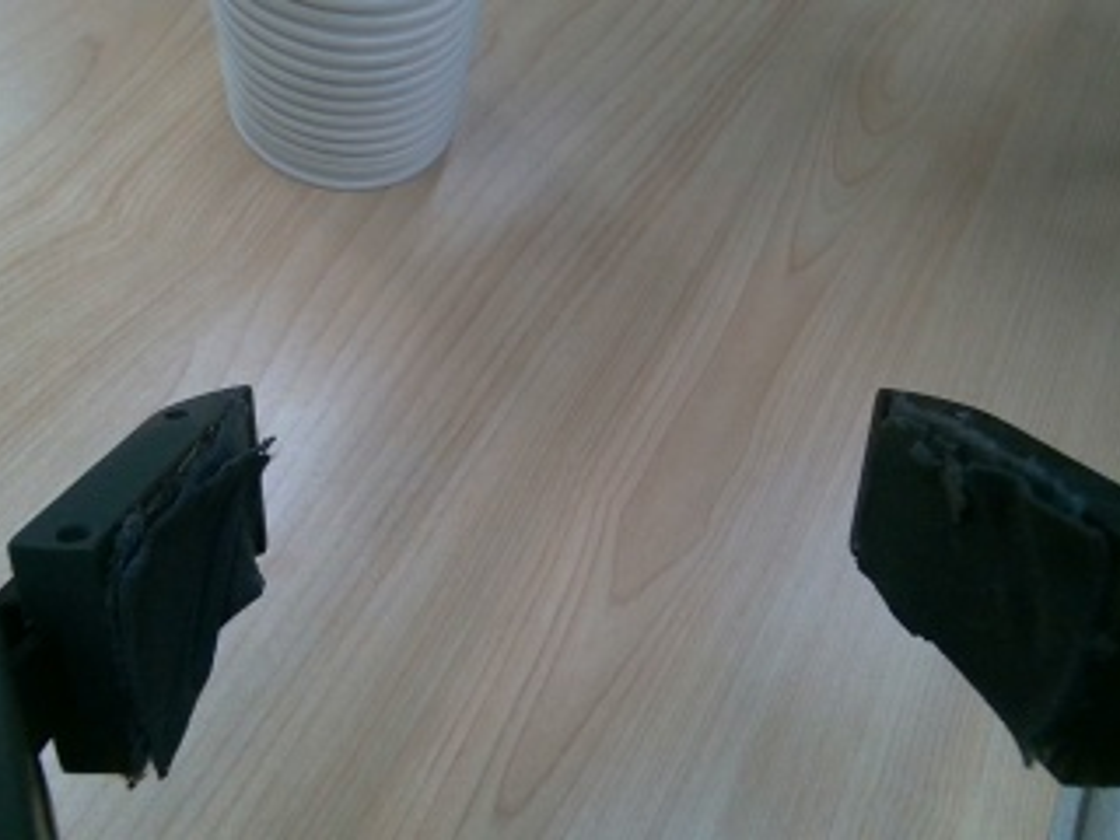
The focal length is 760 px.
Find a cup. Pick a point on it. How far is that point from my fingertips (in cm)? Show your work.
Where the fingertips would meet: pixel (550, 434), depth ≈ 11.2 cm
Cup: pixel (341, 68), depth ≈ 18.8 cm
Forward = object depth − fingertip depth = 18.8 − 11.2 = 7.6 cm
Right of the fingertips ≈ -4.5 cm
Down from the fingertips ≈ -8.9 cm
Total distance = √(forward² + right² + down²) = √(7.6² + (-4.5)² + (-8.9)²) = 12.5 cm
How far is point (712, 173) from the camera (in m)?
0.257
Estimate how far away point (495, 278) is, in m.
0.227
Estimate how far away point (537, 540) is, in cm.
20.0
